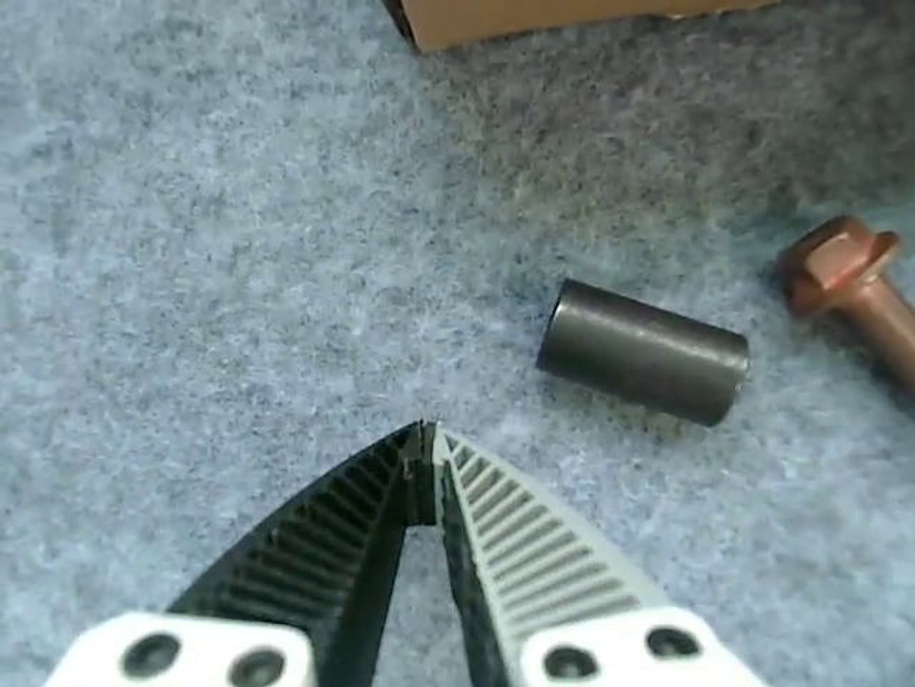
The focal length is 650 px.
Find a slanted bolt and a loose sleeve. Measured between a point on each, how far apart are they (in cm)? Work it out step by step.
Slanted bolt: at (837, 264), depth ~ 10.0 cm
Loose sleeve: at (645, 352), depth ~ 10.4 cm
Offset across the image ~ 3.1 cm
Depth offset = 10.4 - 10.0 = 0.4 cm
Total distance = sqrt(offset across the image**2 + depth offset**2) = sqrt(3.1**2 + 0.4**2) = 3.1 cm
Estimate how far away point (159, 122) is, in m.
0.126
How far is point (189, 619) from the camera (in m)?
0.074
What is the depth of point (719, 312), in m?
0.118
